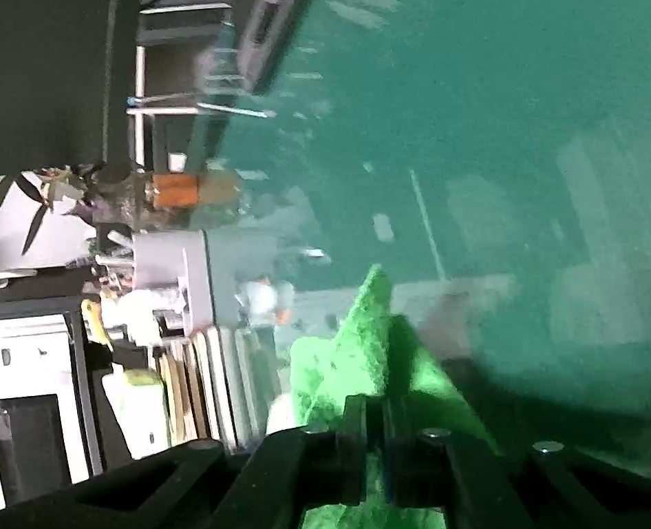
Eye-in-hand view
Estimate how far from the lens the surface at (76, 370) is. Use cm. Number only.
96.7
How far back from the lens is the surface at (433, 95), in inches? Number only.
7.6
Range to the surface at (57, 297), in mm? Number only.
1087
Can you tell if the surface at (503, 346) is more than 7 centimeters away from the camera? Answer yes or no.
Yes.
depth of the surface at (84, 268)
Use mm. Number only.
1179
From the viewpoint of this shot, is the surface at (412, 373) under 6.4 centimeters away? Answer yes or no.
No.
